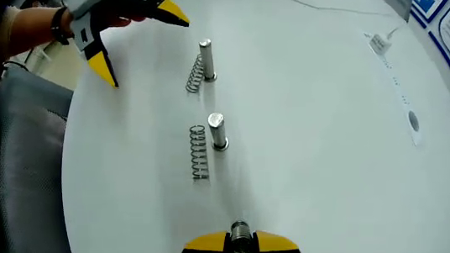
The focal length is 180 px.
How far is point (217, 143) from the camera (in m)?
0.16
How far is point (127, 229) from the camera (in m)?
0.15
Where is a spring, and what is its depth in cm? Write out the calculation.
Pixel: (198, 142)
Endpoints: (196, 125), (200, 178)
Span in the image = sqrt((200 - 196)^2 + (178 - 125)^2) = 53 px
True span: about 5.5 cm
Depth = focal length * true span / span in the image = 180 * 5.5 / 53 = 18.7 cm
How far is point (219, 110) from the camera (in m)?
0.19
